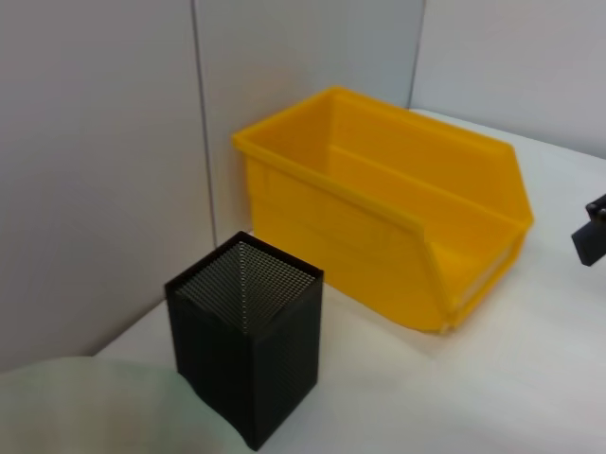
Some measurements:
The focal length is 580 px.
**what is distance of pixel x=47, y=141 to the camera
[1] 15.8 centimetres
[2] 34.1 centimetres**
[2]

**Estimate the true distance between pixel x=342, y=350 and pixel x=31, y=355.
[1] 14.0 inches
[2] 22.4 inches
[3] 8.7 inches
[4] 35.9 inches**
[3]

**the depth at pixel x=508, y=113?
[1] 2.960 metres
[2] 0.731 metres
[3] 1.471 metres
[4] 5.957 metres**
[2]

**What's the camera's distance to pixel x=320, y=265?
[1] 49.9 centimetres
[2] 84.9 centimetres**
[1]

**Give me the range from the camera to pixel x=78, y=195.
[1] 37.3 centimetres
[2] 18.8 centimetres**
[1]

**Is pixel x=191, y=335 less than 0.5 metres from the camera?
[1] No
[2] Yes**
[2]

